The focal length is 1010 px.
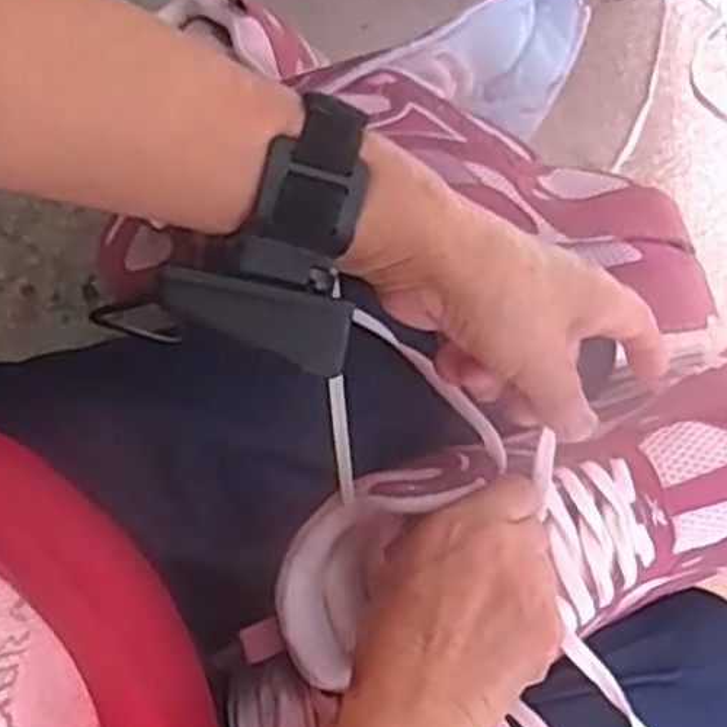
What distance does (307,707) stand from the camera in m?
0.46

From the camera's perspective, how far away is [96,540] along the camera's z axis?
41.1cm

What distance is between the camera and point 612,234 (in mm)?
493

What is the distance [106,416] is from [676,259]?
0.28 metres

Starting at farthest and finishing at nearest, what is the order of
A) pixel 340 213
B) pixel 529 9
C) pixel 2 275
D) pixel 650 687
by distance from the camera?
1. pixel 2 275
2. pixel 529 9
3. pixel 650 687
4. pixel 340 213

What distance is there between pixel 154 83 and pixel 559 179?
0.28 m

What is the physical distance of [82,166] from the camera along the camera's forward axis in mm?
325

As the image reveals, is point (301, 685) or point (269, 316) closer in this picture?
point (269, 316)

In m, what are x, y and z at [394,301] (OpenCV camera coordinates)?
(0.012, -0.023, 0.371)

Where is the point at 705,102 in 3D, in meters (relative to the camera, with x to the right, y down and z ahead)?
(0.350, -0.267, 1.020)

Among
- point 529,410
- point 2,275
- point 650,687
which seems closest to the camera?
point 529,410

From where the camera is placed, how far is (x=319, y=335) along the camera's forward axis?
0.36 meters

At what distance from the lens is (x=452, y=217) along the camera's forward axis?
1.139 feet

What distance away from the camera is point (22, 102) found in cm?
30.3

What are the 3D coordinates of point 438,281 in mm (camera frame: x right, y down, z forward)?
(26, -29, 351)

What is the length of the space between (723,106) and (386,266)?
2.604 feet

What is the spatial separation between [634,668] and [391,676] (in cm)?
14.9

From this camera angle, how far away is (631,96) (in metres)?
1.02

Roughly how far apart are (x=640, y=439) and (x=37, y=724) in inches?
11.33

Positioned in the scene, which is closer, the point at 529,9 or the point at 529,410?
the point at 529,410

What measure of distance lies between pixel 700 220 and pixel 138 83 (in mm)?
796

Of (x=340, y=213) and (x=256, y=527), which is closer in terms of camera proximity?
(x=340, y=213)

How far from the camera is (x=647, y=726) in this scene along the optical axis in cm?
45.2
